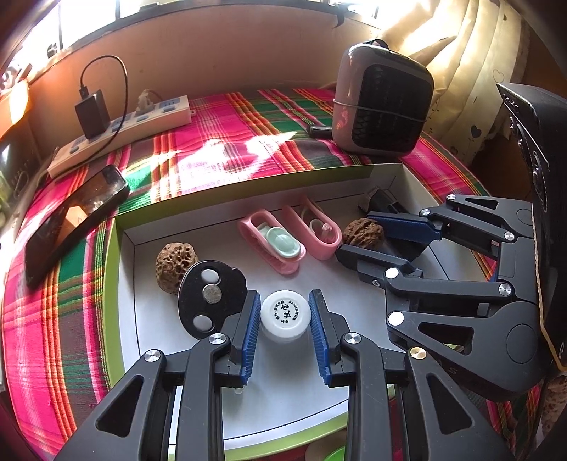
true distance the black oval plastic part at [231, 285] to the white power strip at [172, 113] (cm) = 25.8
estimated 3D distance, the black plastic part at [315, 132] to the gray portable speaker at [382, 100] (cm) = 9.7
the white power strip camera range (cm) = 23.1
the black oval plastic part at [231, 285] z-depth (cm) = 11.5
